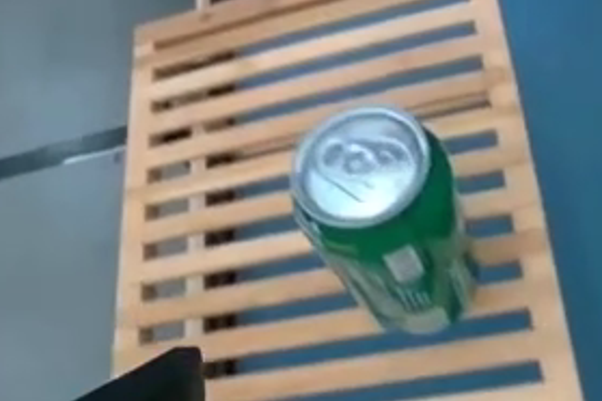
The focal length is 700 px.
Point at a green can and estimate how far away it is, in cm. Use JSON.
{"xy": [378, 210], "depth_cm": 26.0}
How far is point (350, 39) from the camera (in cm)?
45.1
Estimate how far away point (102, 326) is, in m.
1.52
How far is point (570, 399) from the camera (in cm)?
32.6
